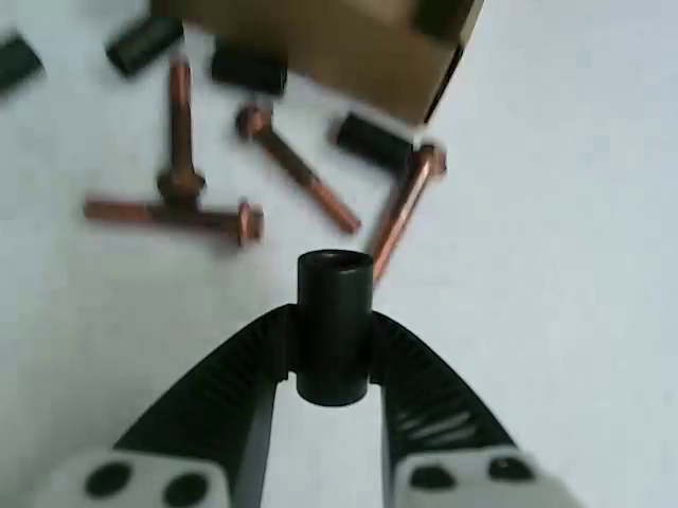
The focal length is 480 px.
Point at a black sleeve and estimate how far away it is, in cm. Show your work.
Position in the image: (334, 319)
Opposite edges: (334, 405), (335, 250)
Apparent size = sqrt((335 - 334)^2 + (405 - 250)^2) = 155 px
True size: about 4.3 cm
Depth = focal length * true size / apparent size = 480 * 4.3 / 155 = 13.3 cm
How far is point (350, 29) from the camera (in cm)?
21.8
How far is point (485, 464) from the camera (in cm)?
7.8
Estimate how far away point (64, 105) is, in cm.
21.7
